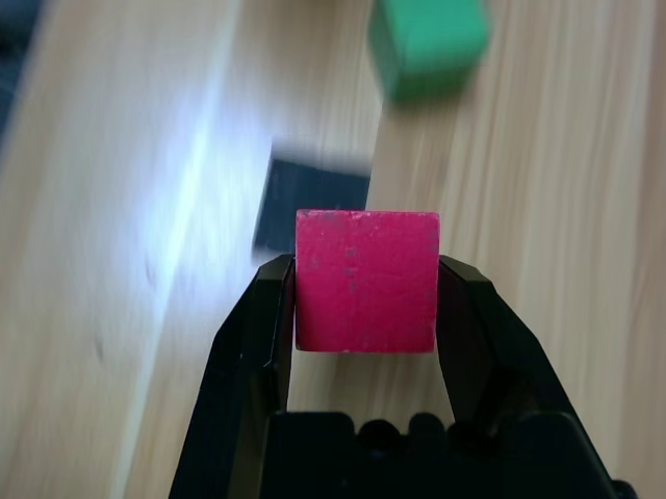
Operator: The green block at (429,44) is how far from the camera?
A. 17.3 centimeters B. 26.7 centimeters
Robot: A.
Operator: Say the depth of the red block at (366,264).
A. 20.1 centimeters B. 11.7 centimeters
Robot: B.
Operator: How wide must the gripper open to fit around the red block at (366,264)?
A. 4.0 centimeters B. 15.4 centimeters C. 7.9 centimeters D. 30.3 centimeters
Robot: A.
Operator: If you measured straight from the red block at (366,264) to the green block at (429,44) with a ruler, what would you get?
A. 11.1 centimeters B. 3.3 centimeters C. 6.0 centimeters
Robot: A.
